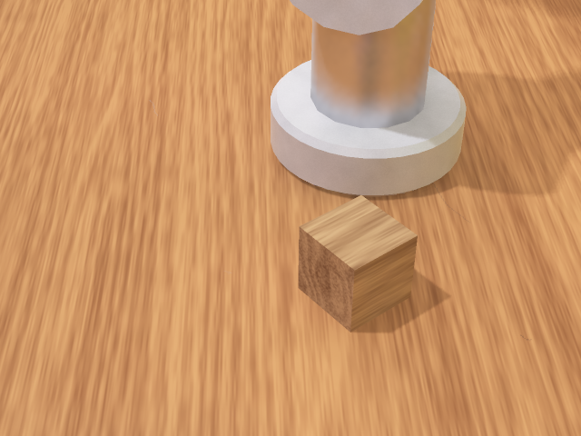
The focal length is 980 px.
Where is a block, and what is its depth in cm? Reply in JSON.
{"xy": [356, 262], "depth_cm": 48.1}
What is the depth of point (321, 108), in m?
0.598
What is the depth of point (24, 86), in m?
0.688
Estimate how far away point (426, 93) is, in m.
0.619
